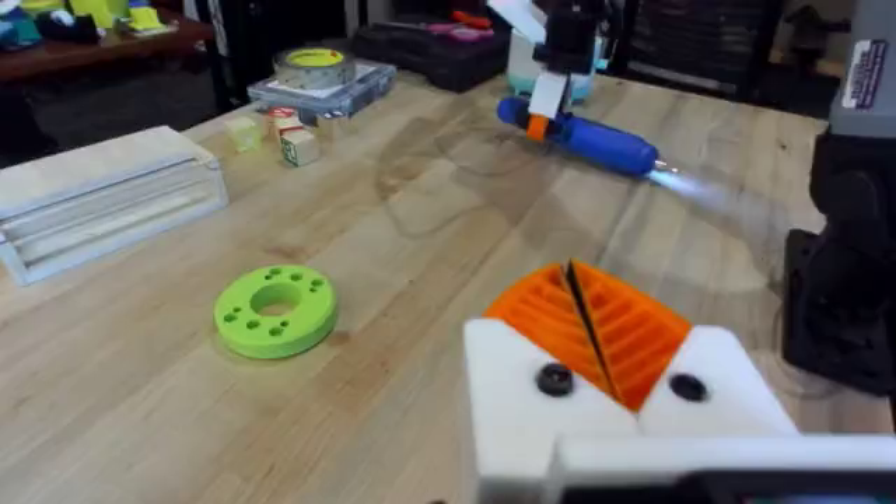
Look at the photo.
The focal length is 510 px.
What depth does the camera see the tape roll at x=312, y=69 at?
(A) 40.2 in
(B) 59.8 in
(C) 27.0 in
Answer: C
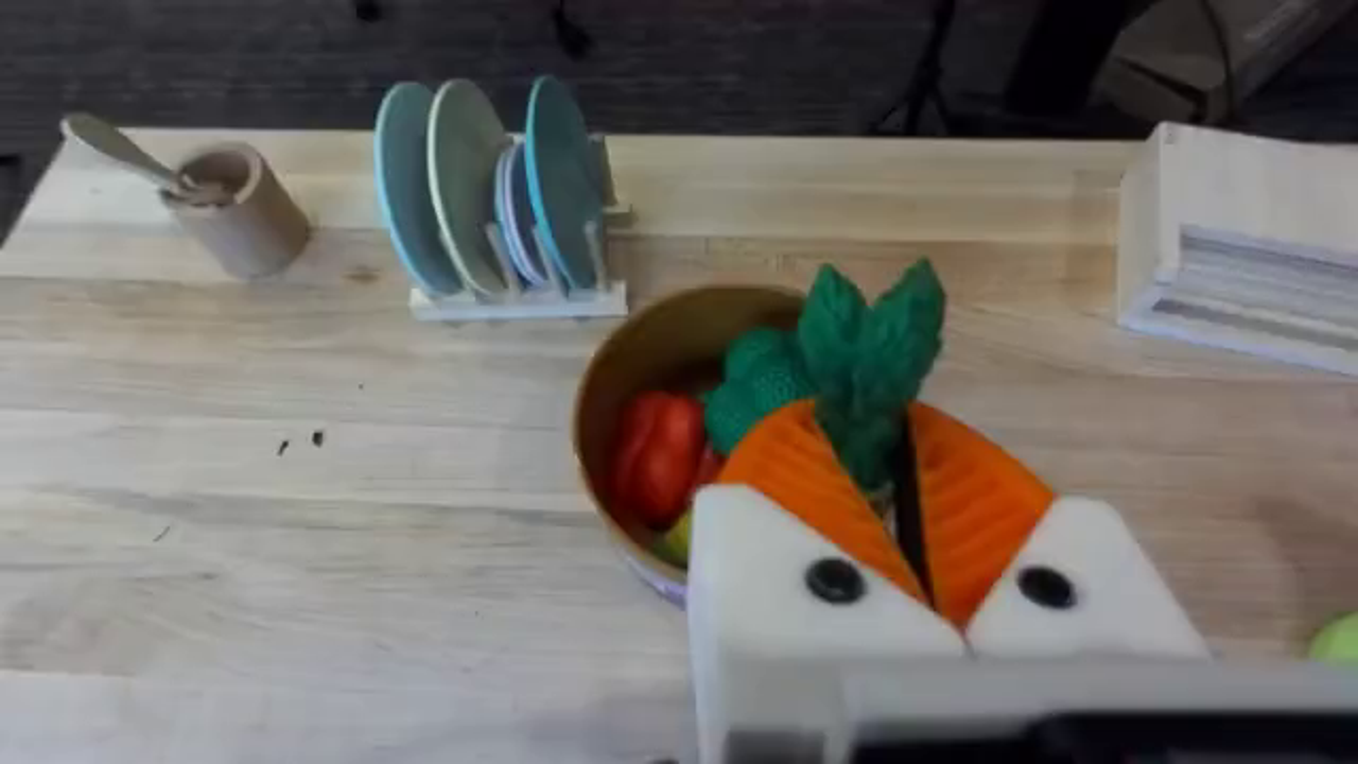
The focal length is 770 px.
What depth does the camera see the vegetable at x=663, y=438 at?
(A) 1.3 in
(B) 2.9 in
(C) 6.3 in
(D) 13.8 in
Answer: D
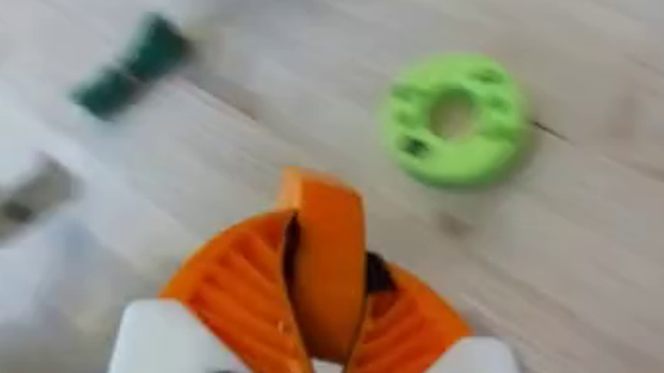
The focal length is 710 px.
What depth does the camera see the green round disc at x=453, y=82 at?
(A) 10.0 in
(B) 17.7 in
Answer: B
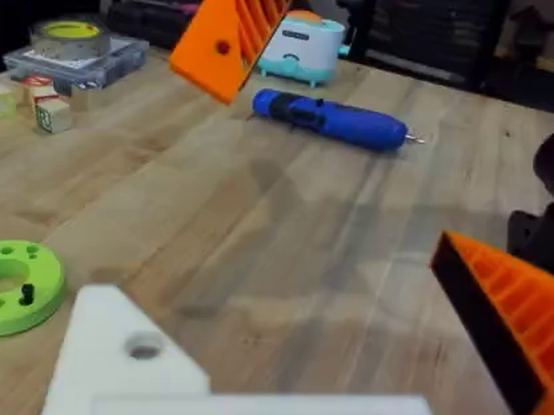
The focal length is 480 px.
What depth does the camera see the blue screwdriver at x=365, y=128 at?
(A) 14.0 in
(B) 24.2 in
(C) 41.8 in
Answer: B
